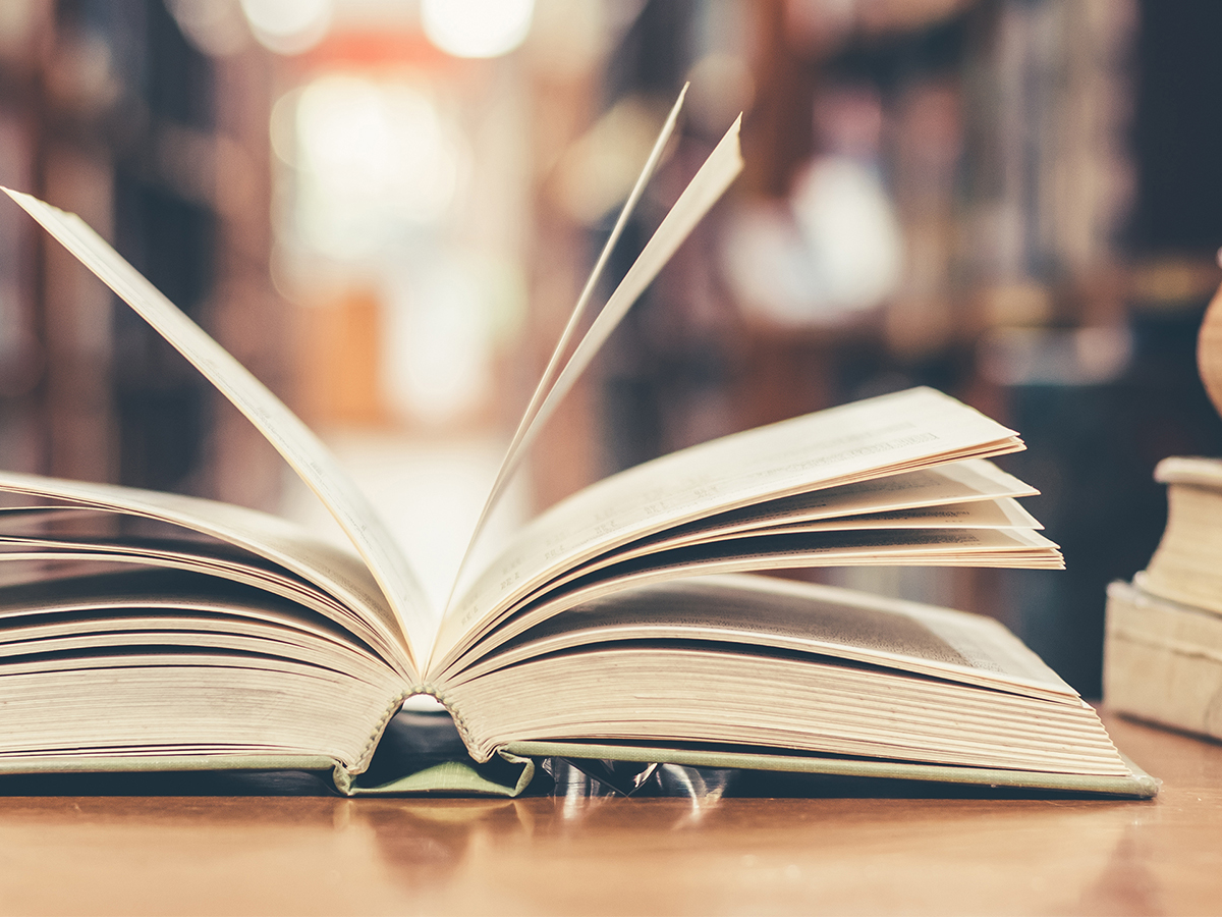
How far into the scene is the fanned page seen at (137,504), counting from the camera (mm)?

382 millimetres

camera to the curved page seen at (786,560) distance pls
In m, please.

0.391 metres

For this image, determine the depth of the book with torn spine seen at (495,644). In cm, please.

39.2 centimetres

